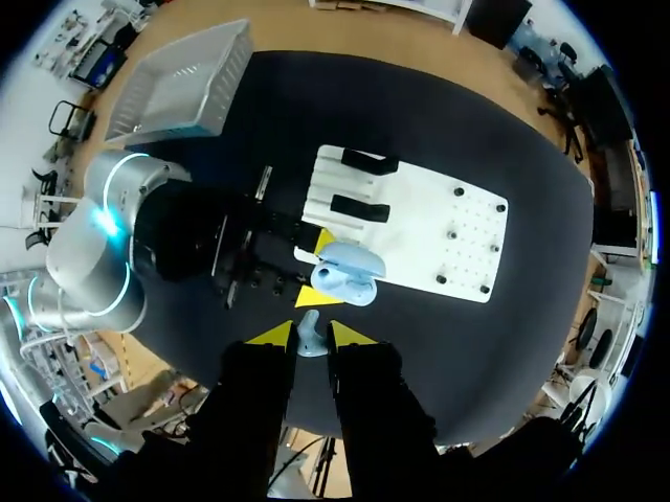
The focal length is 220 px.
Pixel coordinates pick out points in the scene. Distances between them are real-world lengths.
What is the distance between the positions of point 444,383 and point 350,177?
1.180 ft

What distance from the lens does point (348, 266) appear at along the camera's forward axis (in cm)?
15.3

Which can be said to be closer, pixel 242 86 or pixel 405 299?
pixel 405 299

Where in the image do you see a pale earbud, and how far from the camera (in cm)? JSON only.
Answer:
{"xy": [309, 337], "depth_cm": 10.0}

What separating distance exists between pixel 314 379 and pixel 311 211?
0.837ft

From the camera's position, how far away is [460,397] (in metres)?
0.268

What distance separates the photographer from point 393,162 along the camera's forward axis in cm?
23.6

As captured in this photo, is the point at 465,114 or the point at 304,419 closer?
the point at 465,114

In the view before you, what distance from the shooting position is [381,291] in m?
0.283

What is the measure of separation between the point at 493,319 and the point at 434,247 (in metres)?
0.169

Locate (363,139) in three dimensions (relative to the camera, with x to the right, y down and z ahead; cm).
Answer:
(5.9, -14.4, 27.7)

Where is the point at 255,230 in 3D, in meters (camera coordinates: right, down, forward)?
(-0.053, -0.011, 0.175)

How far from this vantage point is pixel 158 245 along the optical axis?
108 mm

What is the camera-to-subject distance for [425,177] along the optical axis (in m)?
0.264

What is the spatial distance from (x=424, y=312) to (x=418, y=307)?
1.2 centimetres

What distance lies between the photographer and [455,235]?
25.2 centimetres

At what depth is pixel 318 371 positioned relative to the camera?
301 mm
